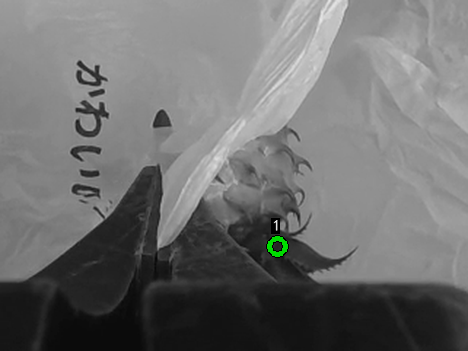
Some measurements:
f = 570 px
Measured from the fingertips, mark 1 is 143 mm away.
